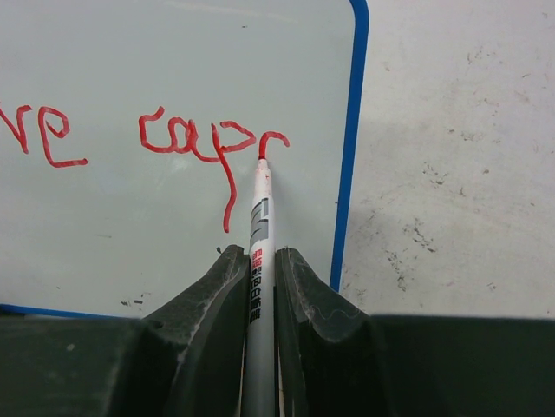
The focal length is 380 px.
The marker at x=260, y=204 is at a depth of sixteen centimetres.
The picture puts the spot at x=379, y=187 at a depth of thirty-one centimetres.
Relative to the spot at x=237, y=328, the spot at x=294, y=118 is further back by nine centimetres.
